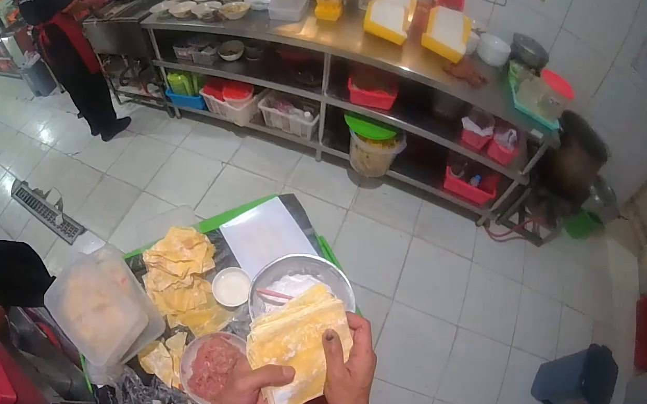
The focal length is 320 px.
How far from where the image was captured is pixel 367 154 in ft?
5.338

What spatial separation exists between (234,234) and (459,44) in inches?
53.74

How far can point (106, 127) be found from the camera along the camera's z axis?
2.105 metres

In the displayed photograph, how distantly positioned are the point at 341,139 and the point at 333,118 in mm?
132

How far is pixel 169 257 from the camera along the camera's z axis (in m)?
0.670

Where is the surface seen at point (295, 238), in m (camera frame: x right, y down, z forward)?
(-0.070, 0.091, 0.794)

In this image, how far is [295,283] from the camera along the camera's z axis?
715 millimetres

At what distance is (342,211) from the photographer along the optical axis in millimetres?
1873

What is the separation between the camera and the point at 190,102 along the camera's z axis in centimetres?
198.3

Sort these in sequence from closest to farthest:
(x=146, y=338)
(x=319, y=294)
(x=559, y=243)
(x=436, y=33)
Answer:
1. (x=319, y=294)
2. (x=146, y=338)
3. (x=436, y=33)
4. (x=559, y=243)

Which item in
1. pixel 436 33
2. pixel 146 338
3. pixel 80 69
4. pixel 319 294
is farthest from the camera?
pixel 80 69

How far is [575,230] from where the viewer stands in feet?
5.507

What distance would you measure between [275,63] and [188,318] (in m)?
1.452

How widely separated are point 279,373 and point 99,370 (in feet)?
1.673

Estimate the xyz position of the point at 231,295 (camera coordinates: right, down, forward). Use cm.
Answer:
(-20.6, 21.1, 67.8)

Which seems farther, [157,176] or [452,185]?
[157,176]

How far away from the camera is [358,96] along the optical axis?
4.973 ft

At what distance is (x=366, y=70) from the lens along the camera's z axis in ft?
4.724

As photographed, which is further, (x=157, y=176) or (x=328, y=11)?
(x=157, y=176)

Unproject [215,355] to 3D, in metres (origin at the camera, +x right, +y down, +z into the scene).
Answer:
(-0.214, 0.316, 0.576)

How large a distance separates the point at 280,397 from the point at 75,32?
7.449 ft

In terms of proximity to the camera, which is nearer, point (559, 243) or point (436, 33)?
point (436, 33)

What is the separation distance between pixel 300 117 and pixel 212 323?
136.6cm
